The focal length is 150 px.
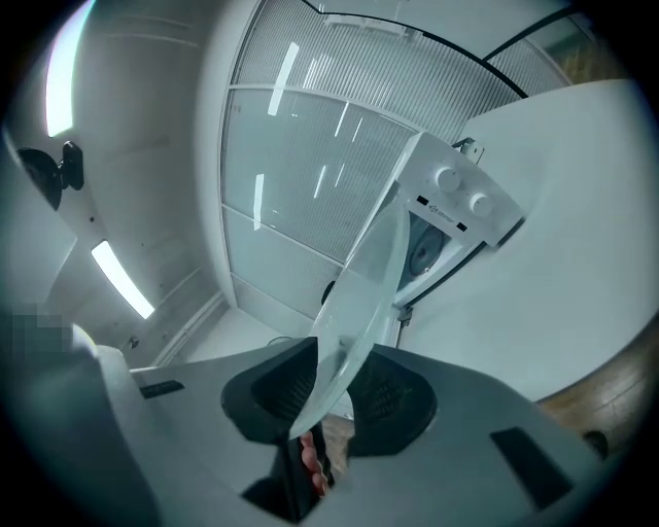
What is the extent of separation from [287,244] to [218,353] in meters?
2.406

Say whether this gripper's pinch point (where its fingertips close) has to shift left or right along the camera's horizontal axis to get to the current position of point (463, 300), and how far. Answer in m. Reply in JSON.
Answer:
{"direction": "right", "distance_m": 0.302}

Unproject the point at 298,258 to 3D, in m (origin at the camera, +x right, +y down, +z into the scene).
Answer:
(-0.299, -0.020, 1.440)

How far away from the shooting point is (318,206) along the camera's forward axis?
1.088 m

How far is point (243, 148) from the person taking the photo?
3.213ft

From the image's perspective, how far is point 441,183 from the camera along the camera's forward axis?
0.206 m

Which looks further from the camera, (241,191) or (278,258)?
(278,258)

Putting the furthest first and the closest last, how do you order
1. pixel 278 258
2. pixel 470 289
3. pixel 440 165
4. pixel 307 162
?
pixel 278 258 > pixel 307 162 > pixel 470 289 > pixel 440 165

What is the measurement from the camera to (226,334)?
7.690 ft

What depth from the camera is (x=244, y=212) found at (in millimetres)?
1337

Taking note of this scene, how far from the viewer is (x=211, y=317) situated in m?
2.343

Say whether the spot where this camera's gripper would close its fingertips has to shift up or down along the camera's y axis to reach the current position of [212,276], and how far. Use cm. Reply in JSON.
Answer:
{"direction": "down", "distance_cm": 20.9}

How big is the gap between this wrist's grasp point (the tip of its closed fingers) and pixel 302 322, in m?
2.211

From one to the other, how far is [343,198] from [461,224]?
84.1 centimetres

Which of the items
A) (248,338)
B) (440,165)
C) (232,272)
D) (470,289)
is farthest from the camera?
(248,338)

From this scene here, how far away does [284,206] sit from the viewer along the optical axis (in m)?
1.170

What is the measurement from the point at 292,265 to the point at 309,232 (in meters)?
0.436

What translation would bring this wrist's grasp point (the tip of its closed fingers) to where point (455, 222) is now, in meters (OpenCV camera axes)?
(0.260, -0.130, 0.153)

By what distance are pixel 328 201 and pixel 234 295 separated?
7.671 feet

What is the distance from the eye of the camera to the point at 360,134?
745 millimetres

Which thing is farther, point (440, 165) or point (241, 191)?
point (241, 191)

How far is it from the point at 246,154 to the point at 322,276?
1240 mm

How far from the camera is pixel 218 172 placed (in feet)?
3.727

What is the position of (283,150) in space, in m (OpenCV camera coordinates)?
(-0.320, -0.763, 0.923)

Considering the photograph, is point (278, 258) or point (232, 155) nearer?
point (232, 155)

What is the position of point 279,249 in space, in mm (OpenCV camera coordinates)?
(-485, -110, 1454)

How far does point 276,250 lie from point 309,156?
2.953ft
